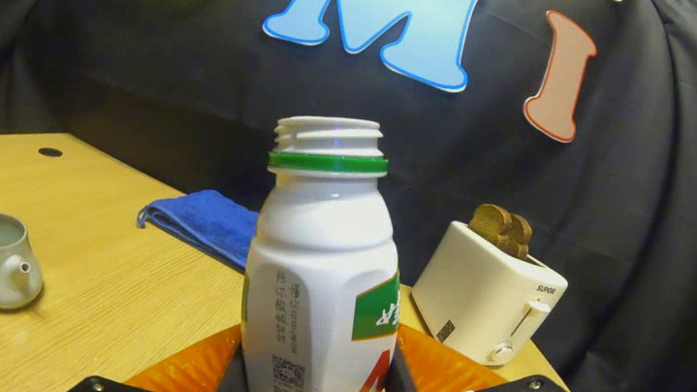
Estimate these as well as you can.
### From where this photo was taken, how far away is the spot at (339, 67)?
0.463 meters.

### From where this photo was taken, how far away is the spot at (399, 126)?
0.485 meters.

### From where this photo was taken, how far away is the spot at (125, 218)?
0.371 meters.

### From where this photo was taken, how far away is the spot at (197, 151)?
0.511 meters.

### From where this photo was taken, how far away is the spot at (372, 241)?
0.090 meters.

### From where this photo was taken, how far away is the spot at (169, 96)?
0.483 meters.

